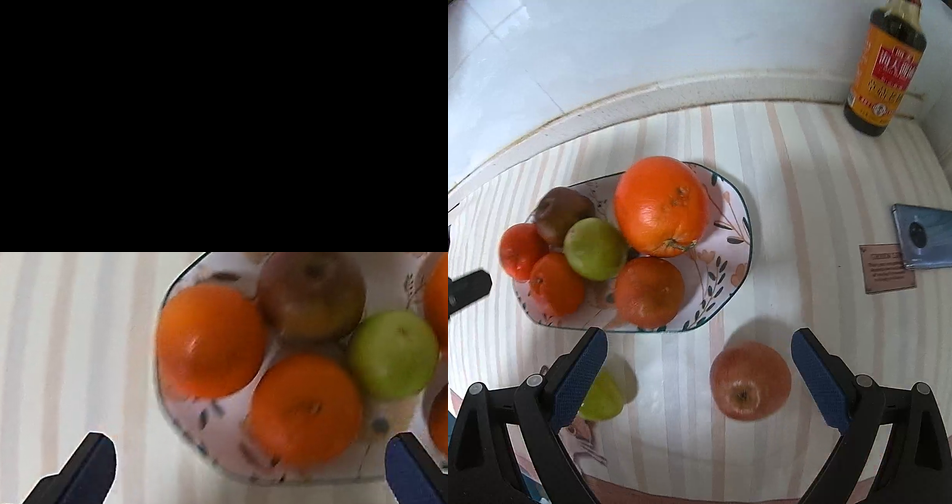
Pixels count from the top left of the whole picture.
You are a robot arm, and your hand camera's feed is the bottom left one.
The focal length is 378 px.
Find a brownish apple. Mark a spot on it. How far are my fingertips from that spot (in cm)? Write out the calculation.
Where the fingertips would meet: pixel (248, 429), depth ≈ 13.1 cm
Brownish apple: pixel (311, 288), depth ≈ 19.5 cm
Ahead = object depth - fingertip depth = 19.5 - 13.1 = 6.4 cm
Right of the fingertips ≈ 3.3 cm
Down from the fingertips ≈ -5.7 cm
Straight-line distance = sqrt(ahead^2 + right^2 + down^2) = sqrt(6.4^2 + 3.3^2 + (-5.7)^2) = 9.2 cm
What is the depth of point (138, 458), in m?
0.233
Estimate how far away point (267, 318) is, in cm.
21.0
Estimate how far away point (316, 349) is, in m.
0.218
